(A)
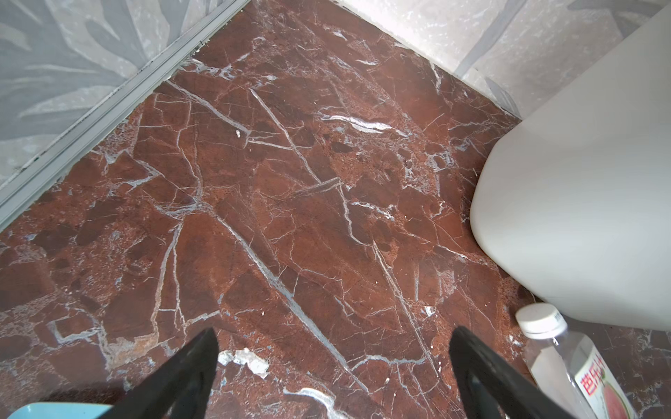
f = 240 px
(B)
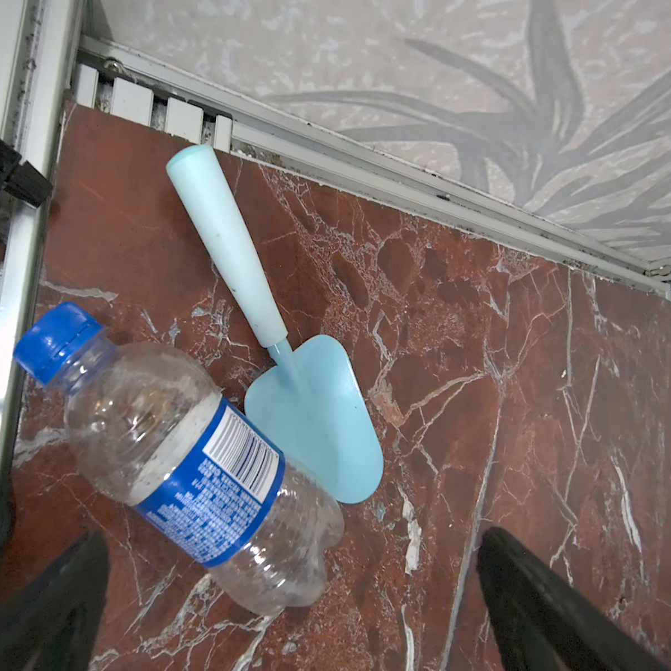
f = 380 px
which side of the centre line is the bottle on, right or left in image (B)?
left
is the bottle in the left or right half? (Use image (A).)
right
